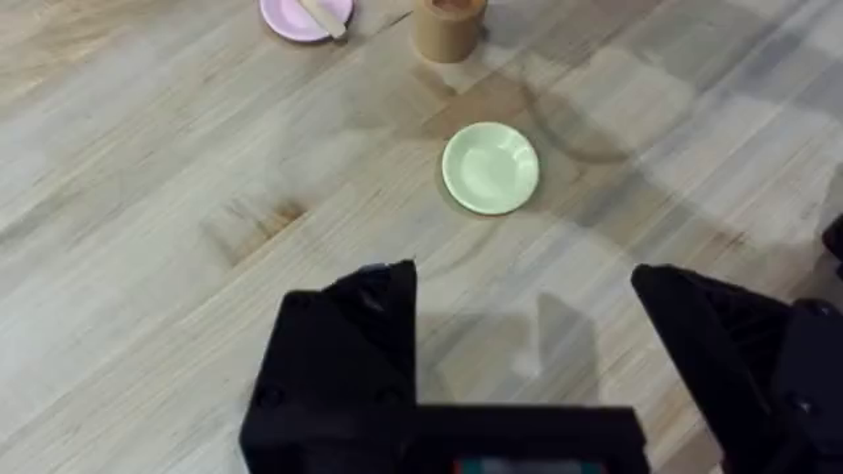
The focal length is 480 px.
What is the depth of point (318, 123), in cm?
40.5
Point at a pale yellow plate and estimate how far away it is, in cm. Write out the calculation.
Position in the image: (490, 159)
Endpoints: (443, 168), (538, 168)
Apparent size = 538 - 443 = 95 px
Actual size ≈ 7.8 cm
Distance from the camera = focal length * actual size / apparent size = 480 * 7.8 / 95 = 39.4 cm
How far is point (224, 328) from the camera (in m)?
0.36
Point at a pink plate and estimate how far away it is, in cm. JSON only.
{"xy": [287, 19], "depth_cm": 41.9}
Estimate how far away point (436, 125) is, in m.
0.41
